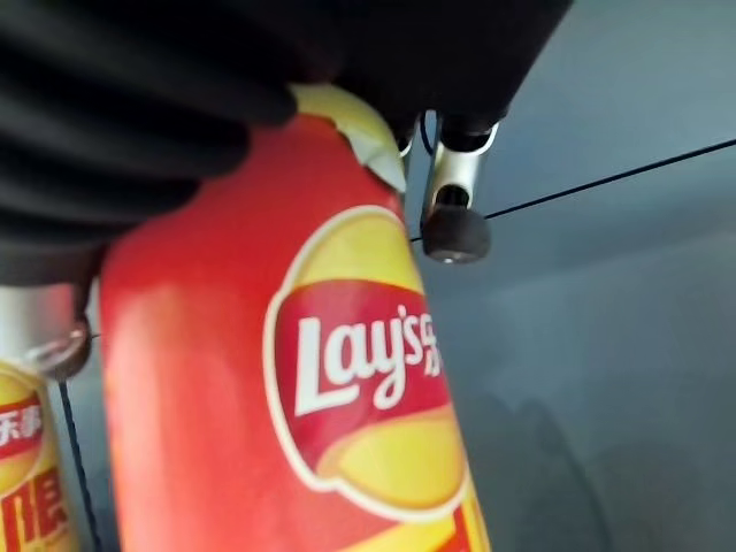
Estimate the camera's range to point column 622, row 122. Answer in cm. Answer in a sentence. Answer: Point column 622, row 122 sits 16.9 centimeters from the camera.
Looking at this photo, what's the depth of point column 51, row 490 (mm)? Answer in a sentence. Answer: Measured from the camera, point column 51, row 490 is 142 millimeters away.
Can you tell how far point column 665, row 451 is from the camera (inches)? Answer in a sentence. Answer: The distance from the camera to point column 665, row 451 is 6.0 inches.
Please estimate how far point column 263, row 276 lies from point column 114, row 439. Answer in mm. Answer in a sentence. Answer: The estimated distance from point column 114, row 439 to point column 263, row 276 is 38 millimeters.
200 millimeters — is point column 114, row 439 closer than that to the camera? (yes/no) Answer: yes
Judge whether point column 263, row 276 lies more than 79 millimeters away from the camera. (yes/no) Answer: no
